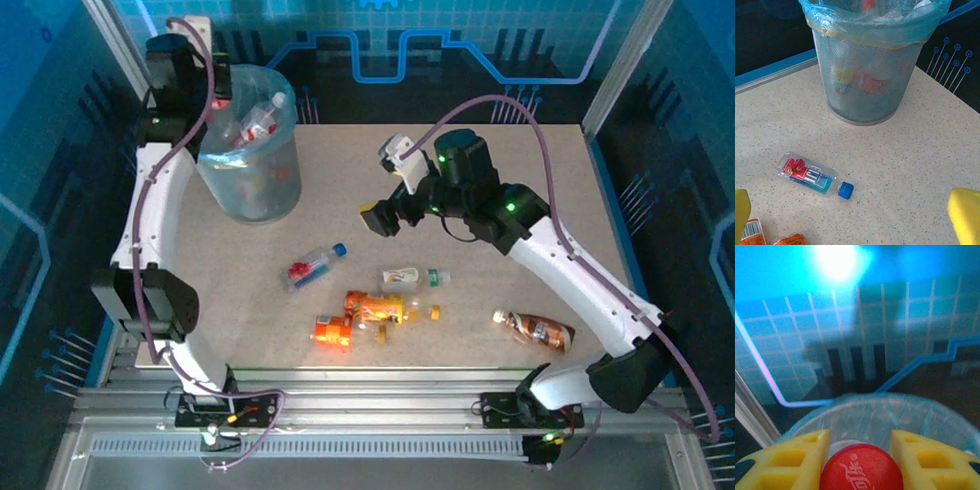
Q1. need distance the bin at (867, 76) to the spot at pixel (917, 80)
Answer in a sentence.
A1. The real-world distance between the bin at (867, 76) and the spot at pixel (917, 80) is approximately 34.0 cm.

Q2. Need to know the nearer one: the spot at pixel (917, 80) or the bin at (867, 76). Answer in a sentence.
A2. For the spot at pixel (917, 80) versus the bin at (867, 76), closer to the camera is the bin at (867, 76).

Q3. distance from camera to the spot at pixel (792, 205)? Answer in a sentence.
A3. The spot at pixel (792, 205) is at a depth of 40.0 cm.

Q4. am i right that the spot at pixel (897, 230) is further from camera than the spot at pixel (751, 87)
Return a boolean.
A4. False

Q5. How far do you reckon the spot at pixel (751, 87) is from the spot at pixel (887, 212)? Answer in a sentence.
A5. Between the spot at pixel (751, 87) and the spot at pixel (887, 212), the distance is 53.7 cm.

